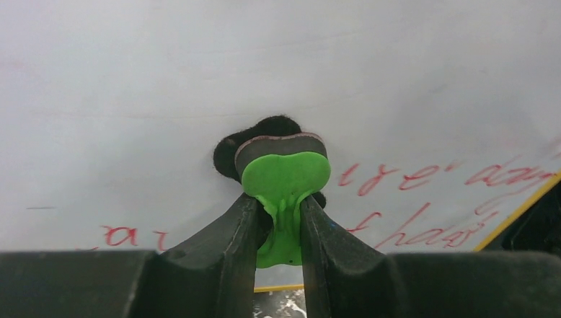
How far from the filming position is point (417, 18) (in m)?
0.104

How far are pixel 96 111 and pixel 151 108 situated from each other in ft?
0.061

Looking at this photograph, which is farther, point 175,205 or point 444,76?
point 175,205

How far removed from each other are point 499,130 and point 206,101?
134mm

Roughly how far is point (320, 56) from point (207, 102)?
0.043 meters

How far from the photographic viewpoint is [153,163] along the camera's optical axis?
0.128 metres

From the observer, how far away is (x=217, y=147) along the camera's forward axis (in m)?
0.127

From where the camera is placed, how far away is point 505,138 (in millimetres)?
150

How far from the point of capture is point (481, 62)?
11.8cm

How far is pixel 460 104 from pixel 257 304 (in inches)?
7.79

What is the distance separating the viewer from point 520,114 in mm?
140

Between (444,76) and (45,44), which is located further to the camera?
(444,76)

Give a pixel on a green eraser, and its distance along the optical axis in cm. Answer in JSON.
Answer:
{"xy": [284, 174], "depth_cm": 11.9}

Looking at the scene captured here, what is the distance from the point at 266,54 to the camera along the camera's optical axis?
4.10 inches

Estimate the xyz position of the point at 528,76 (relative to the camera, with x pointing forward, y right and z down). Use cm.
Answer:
(12.6, 10.2, -3.4)

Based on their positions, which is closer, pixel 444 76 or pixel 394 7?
pixel 394 7

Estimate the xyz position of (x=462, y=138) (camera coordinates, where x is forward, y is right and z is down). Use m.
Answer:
(0.145, 0.085, -0.010)

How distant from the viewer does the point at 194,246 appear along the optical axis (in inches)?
3.24
